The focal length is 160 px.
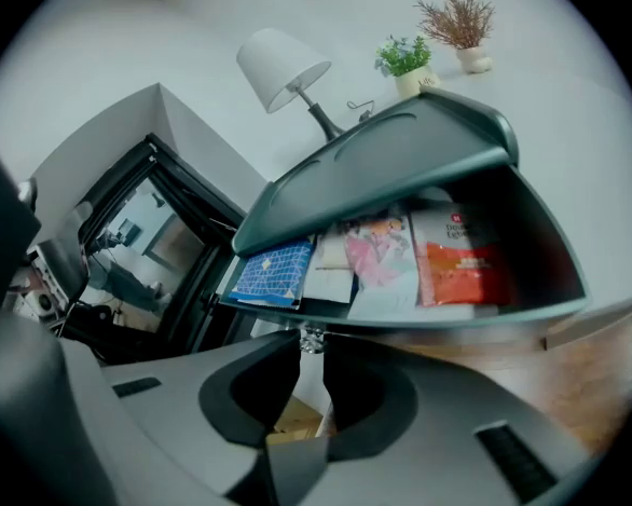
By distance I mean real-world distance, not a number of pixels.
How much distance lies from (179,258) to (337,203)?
1440 millimetres

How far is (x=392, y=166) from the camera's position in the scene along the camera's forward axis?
0.083 m

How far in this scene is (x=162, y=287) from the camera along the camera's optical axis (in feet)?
3.094

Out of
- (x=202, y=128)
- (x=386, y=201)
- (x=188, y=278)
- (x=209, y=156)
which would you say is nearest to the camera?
(x=386, y=201)

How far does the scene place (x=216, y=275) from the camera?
1029mm

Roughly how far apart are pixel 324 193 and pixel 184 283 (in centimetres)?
134.0

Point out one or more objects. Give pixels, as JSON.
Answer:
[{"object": "small shiny drawer knob", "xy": [308, 341]}]

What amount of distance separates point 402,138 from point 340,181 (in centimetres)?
5.4

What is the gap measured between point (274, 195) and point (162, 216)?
140.0cm

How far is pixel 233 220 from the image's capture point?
2.356 feet

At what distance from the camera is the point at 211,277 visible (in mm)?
1035

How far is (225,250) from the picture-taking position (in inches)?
44.58

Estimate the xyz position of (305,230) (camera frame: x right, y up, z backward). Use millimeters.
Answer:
(-8, 17, -119)

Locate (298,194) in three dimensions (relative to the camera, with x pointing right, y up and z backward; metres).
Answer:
(-0.017, 0.057, -0.153)

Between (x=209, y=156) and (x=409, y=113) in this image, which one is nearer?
(x=409, y=113)

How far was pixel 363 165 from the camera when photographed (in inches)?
4.09

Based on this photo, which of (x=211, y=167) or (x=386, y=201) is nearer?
(x=386, y=201)

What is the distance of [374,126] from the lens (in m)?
0.129
